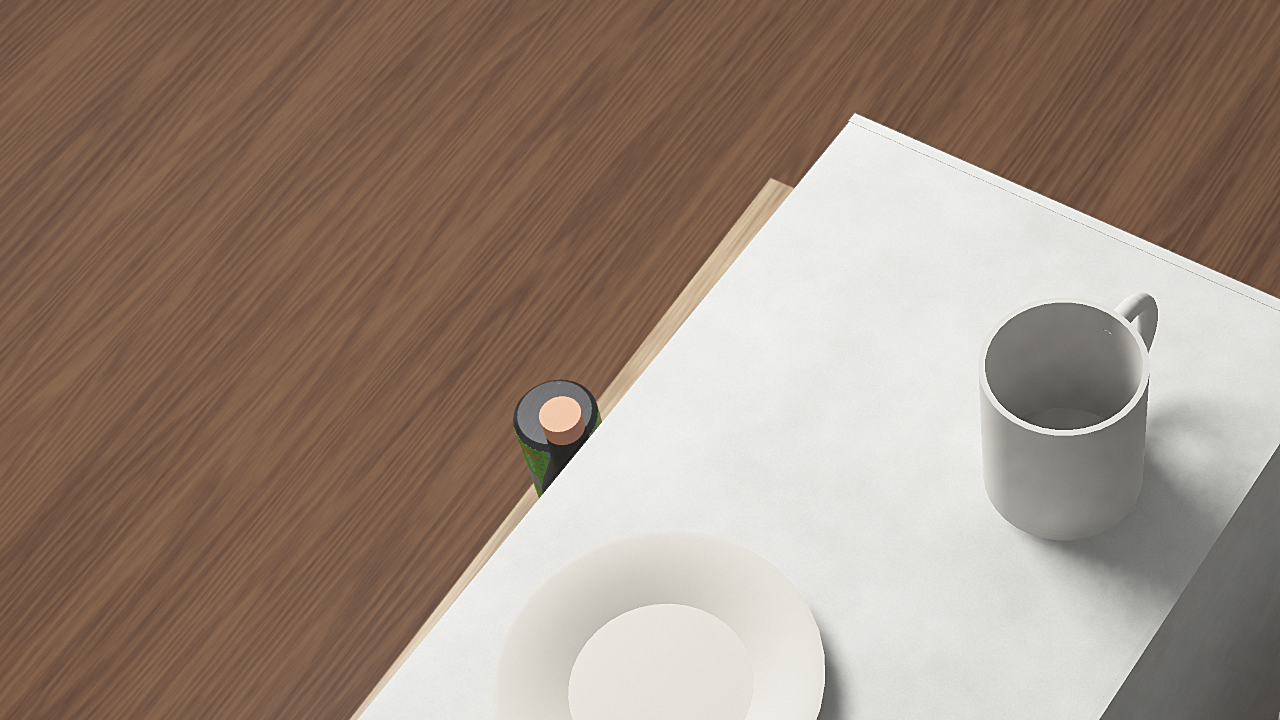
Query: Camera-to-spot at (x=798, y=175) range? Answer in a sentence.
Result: It's roughly 2.87 m from the lens.
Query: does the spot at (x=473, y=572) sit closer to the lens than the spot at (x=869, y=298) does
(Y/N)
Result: N
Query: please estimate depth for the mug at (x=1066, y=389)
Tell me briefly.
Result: Looks like 1.12 m.
